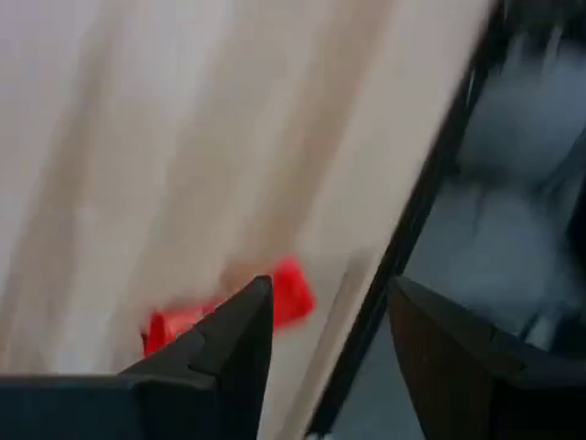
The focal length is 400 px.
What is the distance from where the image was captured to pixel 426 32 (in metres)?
0.22

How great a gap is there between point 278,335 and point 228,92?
14.0 cm

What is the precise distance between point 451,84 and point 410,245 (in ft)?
0.34

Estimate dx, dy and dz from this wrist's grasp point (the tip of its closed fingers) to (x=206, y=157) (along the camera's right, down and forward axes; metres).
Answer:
(-0.053, -0.050, 0.082)

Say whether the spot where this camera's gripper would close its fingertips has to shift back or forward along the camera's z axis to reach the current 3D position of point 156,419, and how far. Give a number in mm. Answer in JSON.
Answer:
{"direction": "back", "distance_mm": 71}

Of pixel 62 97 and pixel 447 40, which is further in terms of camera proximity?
pixel 447 40

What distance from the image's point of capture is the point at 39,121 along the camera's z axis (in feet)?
0.53

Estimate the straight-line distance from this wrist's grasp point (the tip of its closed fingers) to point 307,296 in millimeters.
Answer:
118

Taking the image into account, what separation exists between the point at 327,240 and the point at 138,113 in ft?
0.40

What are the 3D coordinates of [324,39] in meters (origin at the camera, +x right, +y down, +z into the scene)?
(0.016, -0.091, 0.200)

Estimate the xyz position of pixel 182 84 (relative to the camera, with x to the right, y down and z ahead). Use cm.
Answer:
(-5.0, -6.1, 17.9)

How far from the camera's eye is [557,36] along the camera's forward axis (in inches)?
9.90

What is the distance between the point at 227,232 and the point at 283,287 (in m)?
0.04

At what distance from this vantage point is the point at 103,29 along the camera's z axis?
6.35 inches

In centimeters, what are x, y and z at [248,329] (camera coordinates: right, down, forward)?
(-0.8, 2.1, 7.4)

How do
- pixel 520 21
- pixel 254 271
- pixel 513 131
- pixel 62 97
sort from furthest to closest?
pixel 513 131, pixel 520 21, pixel 254 271, pixel 62 97

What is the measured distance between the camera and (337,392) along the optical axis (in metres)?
0.27

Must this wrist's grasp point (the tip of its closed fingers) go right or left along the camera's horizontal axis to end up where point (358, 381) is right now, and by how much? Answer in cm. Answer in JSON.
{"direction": "right", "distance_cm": 3.4}

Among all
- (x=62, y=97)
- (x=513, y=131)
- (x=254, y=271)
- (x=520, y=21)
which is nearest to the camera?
(x=62, y=97)

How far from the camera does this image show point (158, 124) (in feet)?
0.59

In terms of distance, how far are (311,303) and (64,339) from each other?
0.418ft

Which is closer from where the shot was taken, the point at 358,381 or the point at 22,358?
the point at 22,358

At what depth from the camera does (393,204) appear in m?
0.24

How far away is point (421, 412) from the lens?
8.5cm

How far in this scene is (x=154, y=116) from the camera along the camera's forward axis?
0.18 meters

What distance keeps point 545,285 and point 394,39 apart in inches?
8.85

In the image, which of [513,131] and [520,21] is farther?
[513,131]
